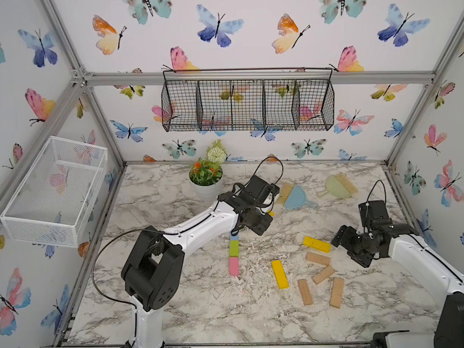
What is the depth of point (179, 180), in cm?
117.8
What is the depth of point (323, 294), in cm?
87.6
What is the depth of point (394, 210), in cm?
107.9
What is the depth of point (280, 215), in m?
1.064
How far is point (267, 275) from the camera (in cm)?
91.7
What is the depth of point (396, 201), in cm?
111.9
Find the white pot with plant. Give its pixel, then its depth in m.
(205, 174), 0.972 m
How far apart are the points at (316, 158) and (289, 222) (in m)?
0.378
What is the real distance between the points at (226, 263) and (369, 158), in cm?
79.9
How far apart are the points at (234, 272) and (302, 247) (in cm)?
25.1
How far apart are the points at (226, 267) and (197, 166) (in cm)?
35.1
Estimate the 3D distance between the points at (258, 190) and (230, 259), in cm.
33.7
